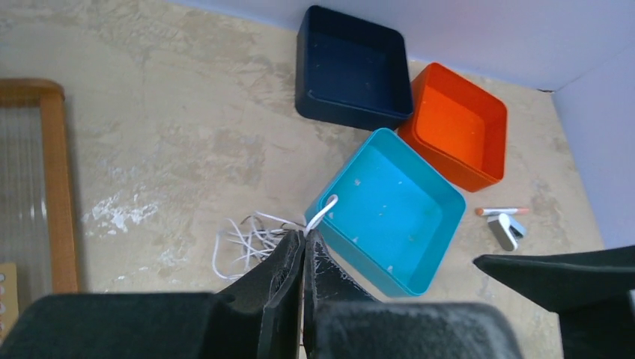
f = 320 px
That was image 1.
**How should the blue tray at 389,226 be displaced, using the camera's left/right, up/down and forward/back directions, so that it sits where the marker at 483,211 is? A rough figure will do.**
183 millimetres right, then 16 millimetres up, then 70 millimetres forward.

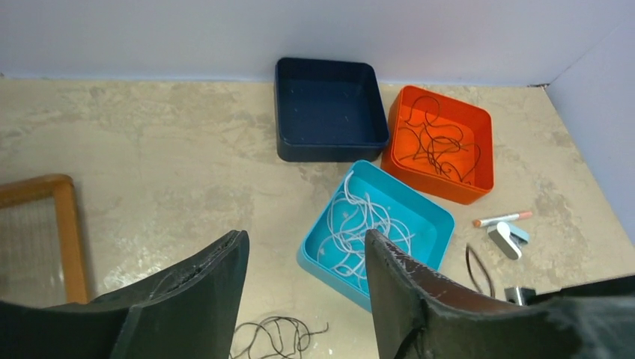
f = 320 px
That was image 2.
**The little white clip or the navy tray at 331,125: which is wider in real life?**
The navy tray.

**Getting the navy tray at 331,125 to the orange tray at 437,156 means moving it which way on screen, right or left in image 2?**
Right.

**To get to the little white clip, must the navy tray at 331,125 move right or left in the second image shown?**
Right.

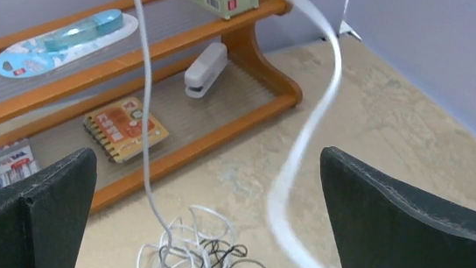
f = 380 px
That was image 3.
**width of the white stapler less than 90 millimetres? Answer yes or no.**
Yes.

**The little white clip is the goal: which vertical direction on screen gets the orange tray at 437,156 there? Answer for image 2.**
Down.

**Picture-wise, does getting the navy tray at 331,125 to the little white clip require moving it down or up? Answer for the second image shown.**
Down.

